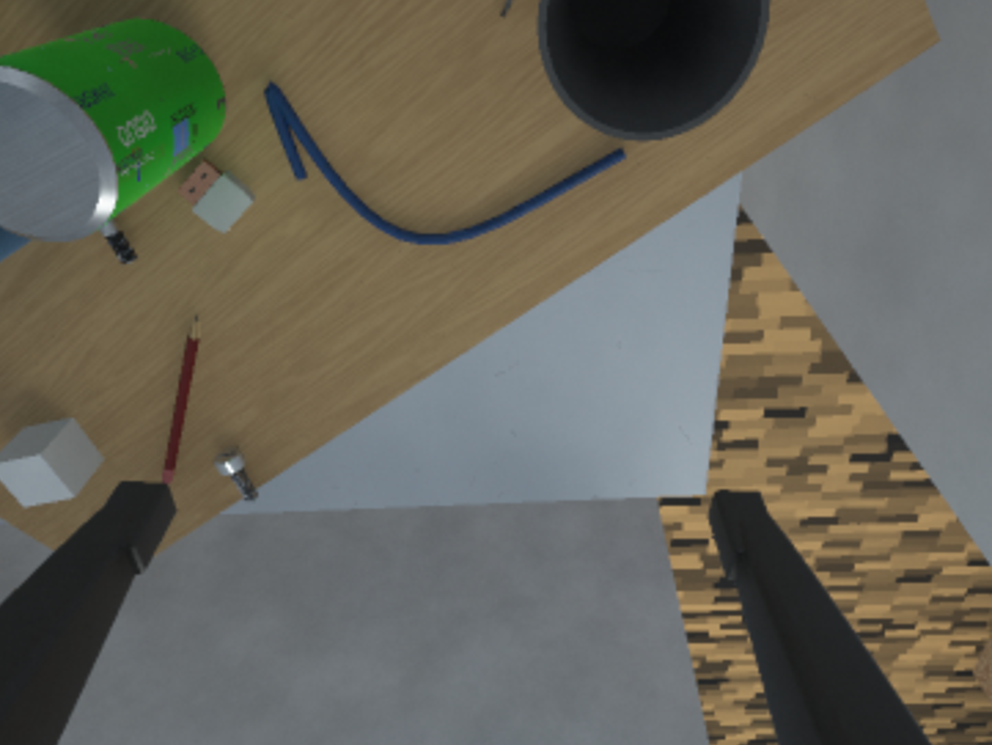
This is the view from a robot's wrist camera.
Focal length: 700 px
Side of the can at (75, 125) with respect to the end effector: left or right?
Left
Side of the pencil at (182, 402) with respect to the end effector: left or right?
Left
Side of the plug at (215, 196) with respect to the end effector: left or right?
Left
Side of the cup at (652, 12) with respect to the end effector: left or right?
Right
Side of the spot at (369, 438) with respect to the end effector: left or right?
Left
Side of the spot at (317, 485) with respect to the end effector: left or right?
Left
